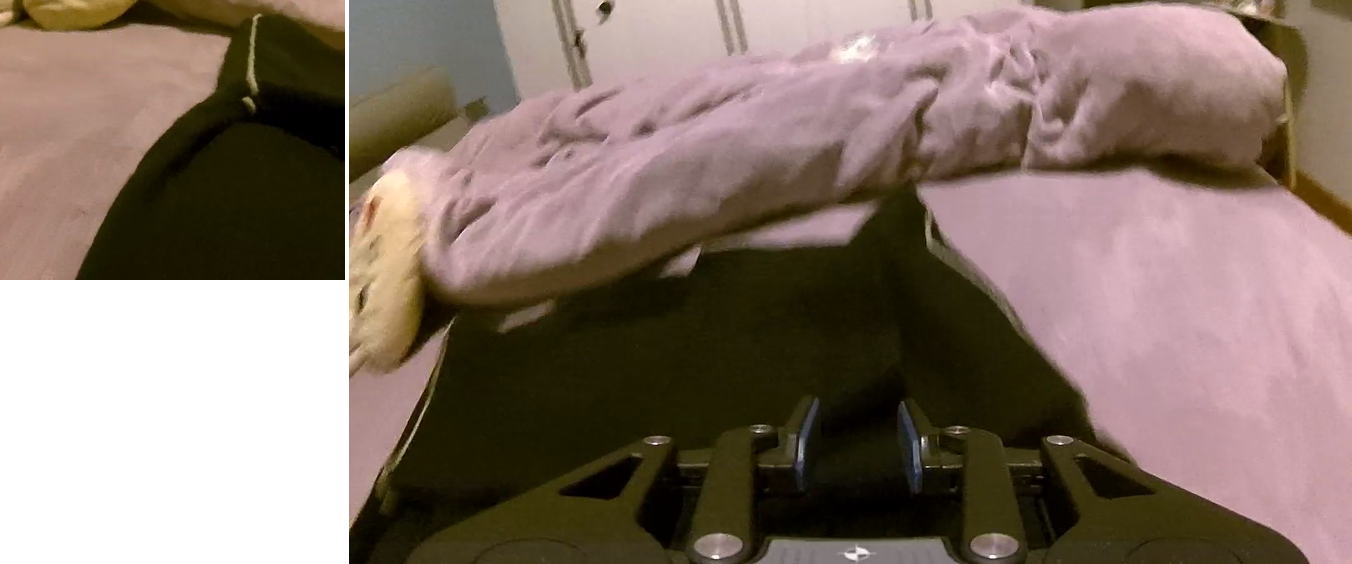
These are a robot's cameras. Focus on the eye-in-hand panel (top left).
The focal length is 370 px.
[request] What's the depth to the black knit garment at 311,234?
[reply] 17.9 cm
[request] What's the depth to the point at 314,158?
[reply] 24.0 cm
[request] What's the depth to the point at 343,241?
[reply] 17.4 cm
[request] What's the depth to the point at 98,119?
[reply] 31.1 cm
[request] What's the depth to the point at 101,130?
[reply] 29.6 cm
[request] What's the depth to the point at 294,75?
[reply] 33.1 cm
